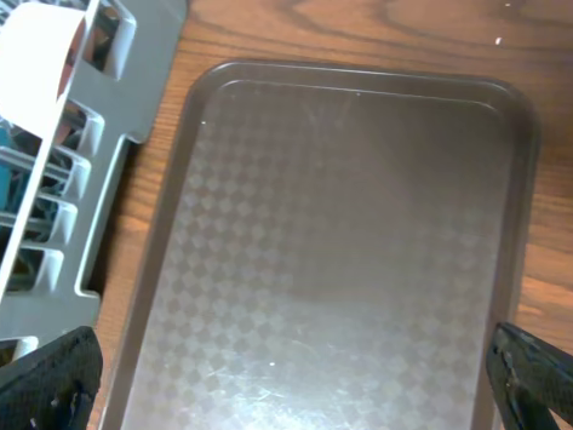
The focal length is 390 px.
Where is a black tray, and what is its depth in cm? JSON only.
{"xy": [331, 277], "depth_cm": 32.3}
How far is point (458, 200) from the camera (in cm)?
31.0
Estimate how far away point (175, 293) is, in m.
0.354
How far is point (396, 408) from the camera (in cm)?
29.3
